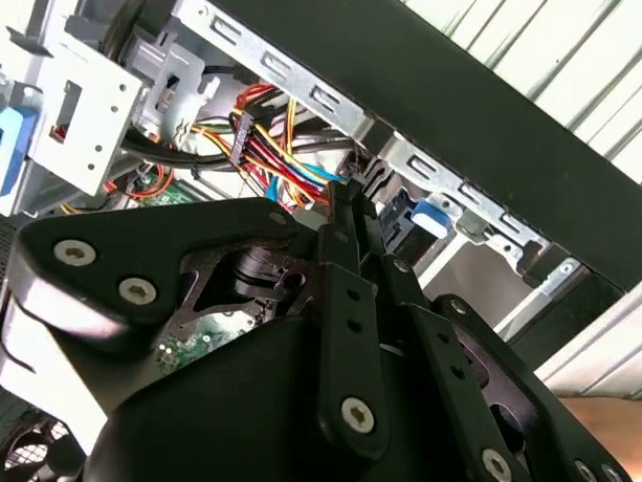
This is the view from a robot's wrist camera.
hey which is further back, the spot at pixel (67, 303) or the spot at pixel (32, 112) The spot at pixel (32, 112).
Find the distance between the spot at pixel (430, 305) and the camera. 12.2 cm.
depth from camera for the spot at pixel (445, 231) 18.2 cm.
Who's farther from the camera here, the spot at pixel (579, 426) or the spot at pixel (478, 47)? The spot at pixel (478, 47).
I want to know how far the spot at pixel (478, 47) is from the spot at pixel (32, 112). 28.1 cm.
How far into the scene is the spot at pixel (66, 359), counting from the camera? 6.4 cm.
